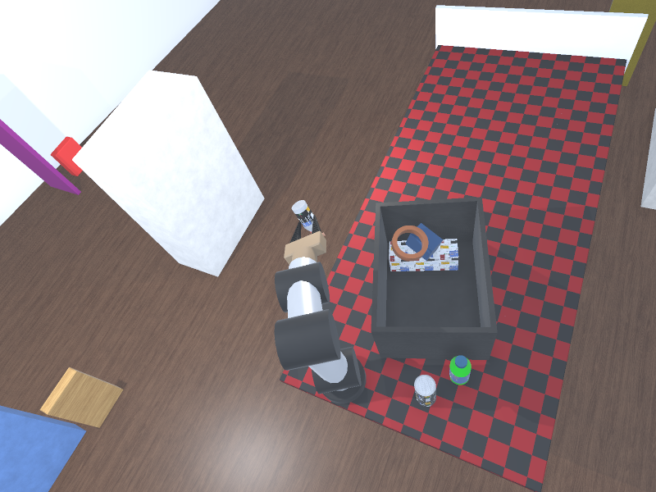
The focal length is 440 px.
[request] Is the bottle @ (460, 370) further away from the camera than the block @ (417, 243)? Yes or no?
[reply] no
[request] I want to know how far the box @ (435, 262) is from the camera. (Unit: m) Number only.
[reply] 1.34
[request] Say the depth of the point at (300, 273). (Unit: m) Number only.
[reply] 1.07
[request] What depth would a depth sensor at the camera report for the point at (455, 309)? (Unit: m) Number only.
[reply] 1.31
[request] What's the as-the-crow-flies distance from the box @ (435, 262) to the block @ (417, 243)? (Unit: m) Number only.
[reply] 0.10
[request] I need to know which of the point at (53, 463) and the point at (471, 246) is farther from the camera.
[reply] point at (53, 463)
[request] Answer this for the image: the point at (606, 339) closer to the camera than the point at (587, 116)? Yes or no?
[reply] no
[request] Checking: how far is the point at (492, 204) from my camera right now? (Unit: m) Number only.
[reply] 1.47
